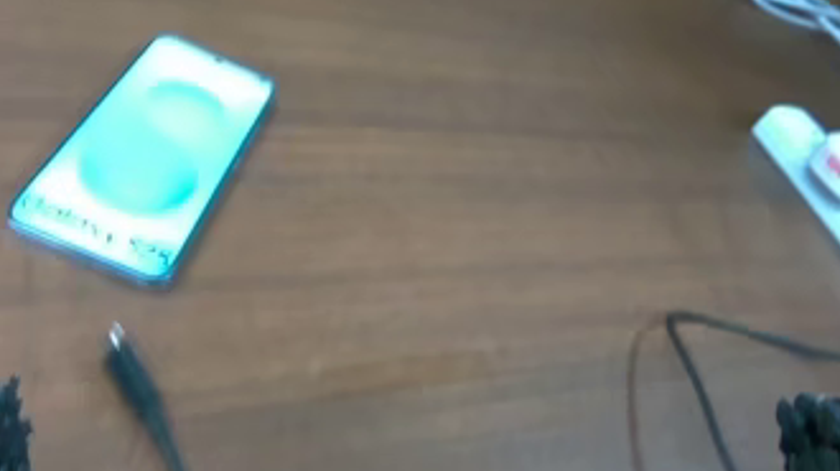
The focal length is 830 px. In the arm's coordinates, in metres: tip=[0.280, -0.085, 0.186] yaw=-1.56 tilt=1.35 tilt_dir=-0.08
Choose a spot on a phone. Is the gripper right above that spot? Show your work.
Phone: at (113, 202)
Spot straight below the gripper: below the image
Gap right in the image: about -0.060 m
Gap up in the image: about 0.195 m
Image right, in the arm's axes = (cos(yaw), sin(yaw)) = (cos(-1.56), sin(-1.56)) = (0.011, -1.000)
Image up, in the arm's axes = (-sin(yaw), cos(yaw)) = (1.000, 0.011)
Move = gap right * image right + gap up * image up = -0.060 * (0.011, -1.000) + 0.195 * (1.000, 0.011) = (0.194, 0.062) m
Target = tip + move = (0.280, -0.085) + (0.194, 0.062) = (0.474, -0.023) m
Distance to move = sqrt(0.194^2 + 0.062^2) = 0.204 m
Lined up (within 0.02 m)? 0.204 >= 0.02, so no
